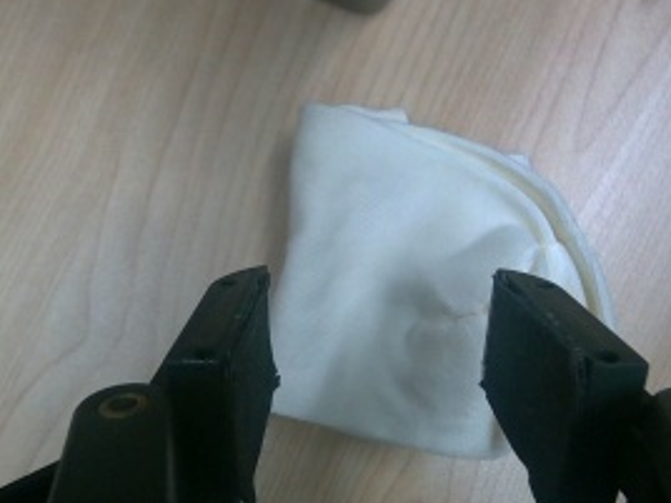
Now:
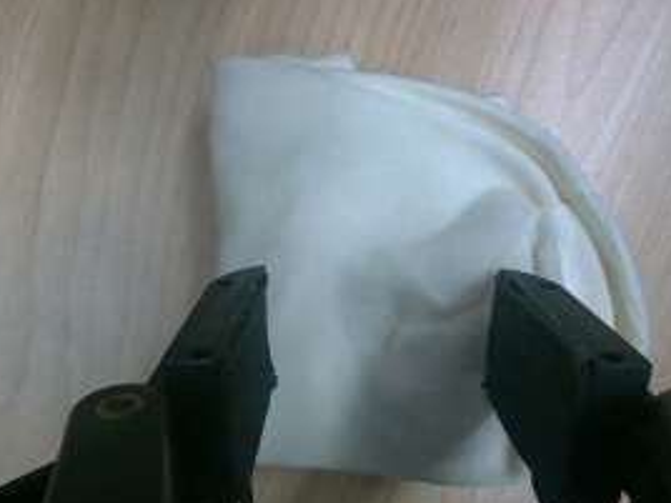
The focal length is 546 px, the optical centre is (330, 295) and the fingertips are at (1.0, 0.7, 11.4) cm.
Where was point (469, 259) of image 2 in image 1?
[477, 275]
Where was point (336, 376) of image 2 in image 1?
[364, 358]
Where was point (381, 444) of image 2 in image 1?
[403, 414]
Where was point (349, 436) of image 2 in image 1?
[377, 406]
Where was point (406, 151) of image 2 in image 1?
[439, 188]
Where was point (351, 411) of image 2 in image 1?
[374, 390]
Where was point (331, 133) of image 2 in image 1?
[383, 168]
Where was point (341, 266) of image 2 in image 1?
[378, 270]
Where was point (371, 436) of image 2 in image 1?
[395, 407]
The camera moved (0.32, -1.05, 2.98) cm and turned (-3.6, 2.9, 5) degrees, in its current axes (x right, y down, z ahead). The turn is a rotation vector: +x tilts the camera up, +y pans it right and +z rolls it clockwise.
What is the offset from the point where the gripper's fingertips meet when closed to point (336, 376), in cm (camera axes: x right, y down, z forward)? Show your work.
Same point in image 1: (364, 358)
Lens distortion: small
With the camera's turn undone = (364, 358) rotated by (3.6, -2.9, -5) degrees = (340, 321)
Shift in y = 321 − 376 = -55 px
Pixels from centre = 321 − 295 = 26 px
Depth = (focal length × move down − pixels from centre × move ahead) / shift = (546 × (-1.05) − 26 × 2.98) / (-55) = (-573.3 − 77.48) / (-55) = -650.78 / (-55) = 11.8 cm
Right of the camera = (x − centre x) × depth / focal length = (336 − 330) × 11.8 / 546 = 0.1 cm
Down from the camera = (y − centre y) × depth / focal length = (376 − 295) × 11.8 / 546 = 1.8 cm
Offset = (right, down, depth) − fingertips = (0.1, 1.8, 11.8) − (1.0, 0.7, 11.4) = (-0.9, 1.1, 0.4) cm
Is that point where the fingertips would close? maybe
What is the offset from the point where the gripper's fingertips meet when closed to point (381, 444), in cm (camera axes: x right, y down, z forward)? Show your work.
Same point in image 1: (403, 414)
Lens distortion: small
With the camera's turn undone = (403, 414) rotated by (3.6, -2.9, -5) degrees = (383, 372)
Shift in y = 372 − 444 = -72 px
Pixels from centre = 372 − 295 = 77 px
Depth = (focal length × move down − pixels from centre × move ahead) / shift = (546 × (-1.05) − 77 × 2.98) / (-72) = (-573.3 − 229.46) / (-72) = -802.76 / (-72) = 11.1 cm
Right of the camera = (x − centre x) × depth / focal length = (381 − 330) × 11.1 / 546 = 1.0 cm
Down from the camera = (y − centre y) × depth / focal length = (444 − 295) × 11.1 / 546 = 3.0 cm
Offset = (right, down, depth) − fingertips = (1.0, 3.0, 11.1) − (1.0, 0.7, 11.4) = (0.0, 2.3, -0.3) cm
Is that point where the fingertips would close? no
